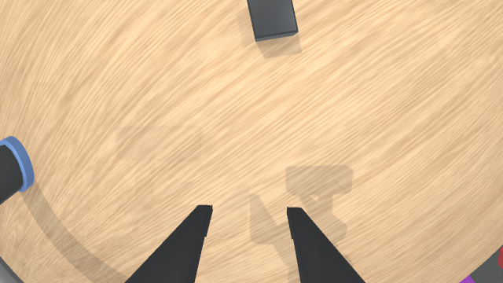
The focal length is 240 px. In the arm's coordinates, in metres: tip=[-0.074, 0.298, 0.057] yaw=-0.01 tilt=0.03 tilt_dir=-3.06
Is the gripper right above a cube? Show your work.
Cube: pixel (272, 19)
Going straight down, the gripper lands at: (254, 144)
Error right in the image ≈ 0.010 m
Error up in the image ≈ 0.110 m
Image right, in the arm's axes = (cos(yaw), sin(yaw)) = (cos(-0.01), sin(-0.01)) = (1.000, -0.010)
Image up, in the arm's axes = (-sin(yaw), cos(yaw)) = (0.010, 1.000)
Move = error right × image right + error up × image up = 0.010 × (1.000, -0.010) + 0.110 × (0.010, 1.000) = (0.011, 0.110) m
New position = tip + move = (-0.074, 0.298) + (0.011, 0.110) = (-0.063, 0.408) m
Length of the move = √(0.011² + 0.110²) = 0.111 m
Lined up (within 0.02 m)? 0.111 ≥ 0.02, so no
